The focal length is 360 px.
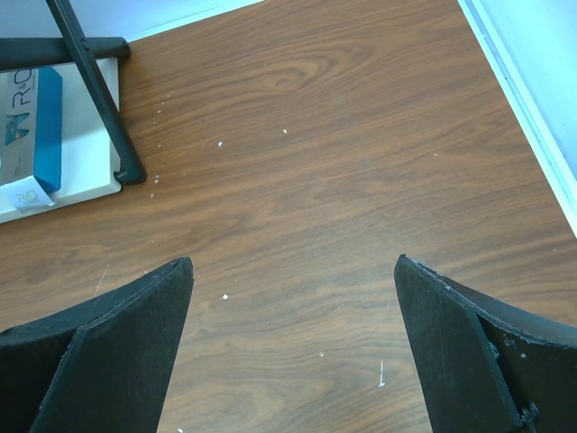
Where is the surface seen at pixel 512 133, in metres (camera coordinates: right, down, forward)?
(0.247, -0.101, 0.399)

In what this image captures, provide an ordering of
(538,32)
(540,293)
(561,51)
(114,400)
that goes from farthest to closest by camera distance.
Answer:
(538,32), (561,51), (540,293), (114,400)

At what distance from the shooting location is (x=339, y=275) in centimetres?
38.0

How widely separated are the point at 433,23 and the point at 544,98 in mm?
169

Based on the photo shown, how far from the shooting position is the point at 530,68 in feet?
1.45

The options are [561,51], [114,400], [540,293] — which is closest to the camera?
[114,400]

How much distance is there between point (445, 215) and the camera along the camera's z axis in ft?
1.25

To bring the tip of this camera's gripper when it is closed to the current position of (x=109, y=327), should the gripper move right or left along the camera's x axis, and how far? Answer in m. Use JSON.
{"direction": "left", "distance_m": 0.044}

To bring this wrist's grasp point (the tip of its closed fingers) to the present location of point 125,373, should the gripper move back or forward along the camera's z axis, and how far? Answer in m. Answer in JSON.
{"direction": "back", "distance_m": 0.057}

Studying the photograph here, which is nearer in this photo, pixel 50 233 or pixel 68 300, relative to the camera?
pixel 68 300

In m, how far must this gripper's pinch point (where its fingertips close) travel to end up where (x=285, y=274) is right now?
0.24

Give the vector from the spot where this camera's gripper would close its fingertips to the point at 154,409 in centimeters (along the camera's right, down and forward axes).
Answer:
(-4.3, 4.2, -3.8)

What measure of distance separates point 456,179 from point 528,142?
0.300 feet

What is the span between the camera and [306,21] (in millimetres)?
496

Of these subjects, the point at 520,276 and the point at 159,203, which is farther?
the point at 159,203

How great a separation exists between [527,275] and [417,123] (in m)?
0.20

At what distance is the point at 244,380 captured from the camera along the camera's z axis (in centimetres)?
36.3

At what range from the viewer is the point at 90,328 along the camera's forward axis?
0.08 meters

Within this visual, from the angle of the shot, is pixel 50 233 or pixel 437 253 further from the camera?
pixel 50 233

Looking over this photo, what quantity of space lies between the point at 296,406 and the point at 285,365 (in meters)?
0.04

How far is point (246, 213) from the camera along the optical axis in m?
0.42

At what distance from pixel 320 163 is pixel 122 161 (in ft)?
0.79

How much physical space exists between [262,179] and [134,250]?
177 millimetres

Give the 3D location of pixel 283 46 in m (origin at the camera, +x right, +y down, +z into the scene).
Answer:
(-0.017, -0.243, 0.489)

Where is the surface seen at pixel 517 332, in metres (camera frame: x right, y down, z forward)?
(0.044, 0.022, 0.069)

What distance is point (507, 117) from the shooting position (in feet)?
1.33

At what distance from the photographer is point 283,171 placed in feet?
1.41
